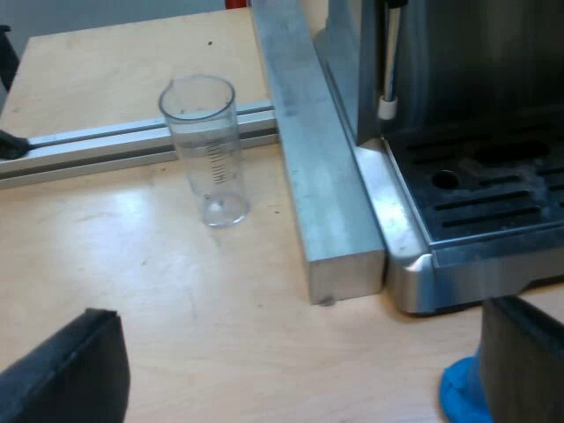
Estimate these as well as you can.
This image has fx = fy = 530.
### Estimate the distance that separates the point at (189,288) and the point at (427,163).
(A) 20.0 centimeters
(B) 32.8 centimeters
A

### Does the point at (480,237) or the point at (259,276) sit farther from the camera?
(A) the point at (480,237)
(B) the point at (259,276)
B

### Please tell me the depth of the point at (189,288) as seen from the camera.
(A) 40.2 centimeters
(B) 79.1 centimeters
A

